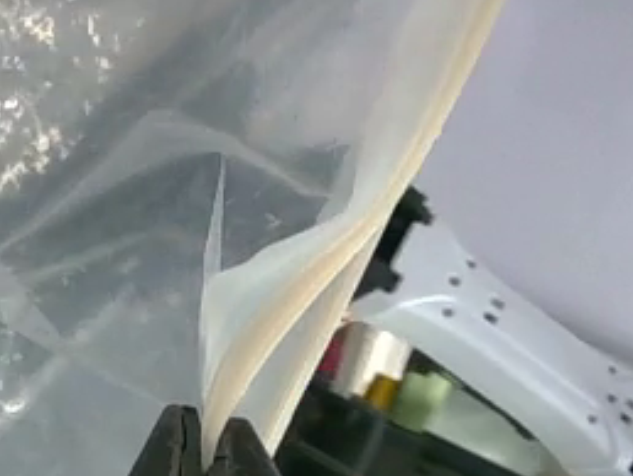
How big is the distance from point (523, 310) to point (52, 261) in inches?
12.31

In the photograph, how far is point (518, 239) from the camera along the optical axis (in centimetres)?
86.6

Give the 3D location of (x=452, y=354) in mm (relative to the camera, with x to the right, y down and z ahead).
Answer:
(75, 66, 545)

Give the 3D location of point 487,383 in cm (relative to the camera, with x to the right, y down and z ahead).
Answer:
(9.6, 8.3, 55.4)

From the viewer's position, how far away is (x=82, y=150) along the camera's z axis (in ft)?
1.046

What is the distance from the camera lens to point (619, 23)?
0.742 m

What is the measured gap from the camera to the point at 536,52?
779mm

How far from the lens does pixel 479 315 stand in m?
0.534

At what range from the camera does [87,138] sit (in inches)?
12.55

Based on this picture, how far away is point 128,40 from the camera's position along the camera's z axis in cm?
31.9

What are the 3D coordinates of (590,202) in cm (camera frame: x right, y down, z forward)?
(22.4, -2.8, 82.2)

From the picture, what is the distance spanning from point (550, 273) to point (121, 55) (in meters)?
0.622

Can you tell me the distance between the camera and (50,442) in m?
0.327

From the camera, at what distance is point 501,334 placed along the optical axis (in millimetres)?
537
